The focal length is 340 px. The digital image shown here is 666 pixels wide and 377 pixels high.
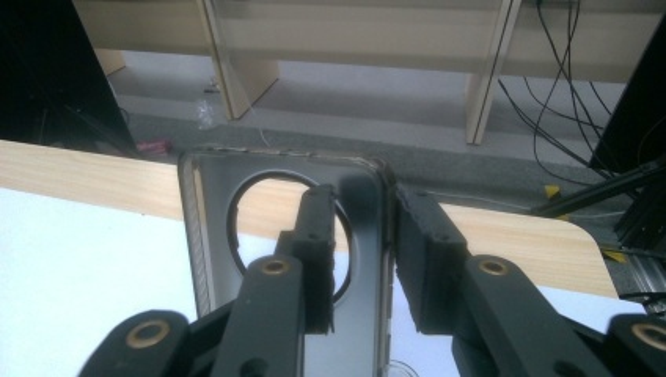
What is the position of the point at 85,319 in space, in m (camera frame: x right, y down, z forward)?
(-0.174, 0.092, 0.238)

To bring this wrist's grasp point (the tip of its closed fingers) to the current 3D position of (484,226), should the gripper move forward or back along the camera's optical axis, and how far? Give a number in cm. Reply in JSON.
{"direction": "forward", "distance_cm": 18.4}

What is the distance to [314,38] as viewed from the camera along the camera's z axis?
1.47 meters

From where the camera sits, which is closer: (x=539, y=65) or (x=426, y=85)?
(x=539, y=65)

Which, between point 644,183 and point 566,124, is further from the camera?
point 566,124

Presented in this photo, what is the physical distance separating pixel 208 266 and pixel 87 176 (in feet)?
1.22

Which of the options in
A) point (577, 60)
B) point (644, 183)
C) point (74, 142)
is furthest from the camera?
point (74, 142)

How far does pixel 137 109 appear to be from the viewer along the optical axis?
6.445 ft

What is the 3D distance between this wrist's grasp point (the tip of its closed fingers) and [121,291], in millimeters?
231

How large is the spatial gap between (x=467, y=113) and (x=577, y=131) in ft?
1.65

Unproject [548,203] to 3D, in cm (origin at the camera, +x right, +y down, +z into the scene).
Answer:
(69.0, 4.6, 108.6)

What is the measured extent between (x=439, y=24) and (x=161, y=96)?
1.65 metres

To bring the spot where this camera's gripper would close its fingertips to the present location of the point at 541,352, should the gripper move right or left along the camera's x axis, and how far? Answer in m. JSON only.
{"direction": "right", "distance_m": 0.021}

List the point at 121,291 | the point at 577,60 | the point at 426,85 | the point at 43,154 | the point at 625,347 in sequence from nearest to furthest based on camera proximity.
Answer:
the point at 625,347 → the point at 121,291 → the point at 43,154 → the point at 577,60 → the point at 426,85

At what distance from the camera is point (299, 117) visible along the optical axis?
183.4cm

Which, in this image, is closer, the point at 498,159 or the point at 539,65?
the point at 539,65

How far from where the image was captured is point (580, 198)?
1.02m

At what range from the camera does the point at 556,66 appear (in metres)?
1.24

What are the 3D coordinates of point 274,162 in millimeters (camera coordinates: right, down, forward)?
(-18, -8, 105)

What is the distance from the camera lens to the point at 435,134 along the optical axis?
1.66 m

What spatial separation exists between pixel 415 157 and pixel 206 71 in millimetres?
1608

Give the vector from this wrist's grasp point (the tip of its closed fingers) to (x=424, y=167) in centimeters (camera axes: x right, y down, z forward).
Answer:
(38.5, -10.0, 135.7)

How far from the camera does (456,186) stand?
4.487 ft

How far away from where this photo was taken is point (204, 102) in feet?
6.45

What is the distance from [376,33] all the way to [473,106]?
0.55m

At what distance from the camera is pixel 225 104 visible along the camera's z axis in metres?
1.76

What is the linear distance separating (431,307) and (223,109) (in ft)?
6.51
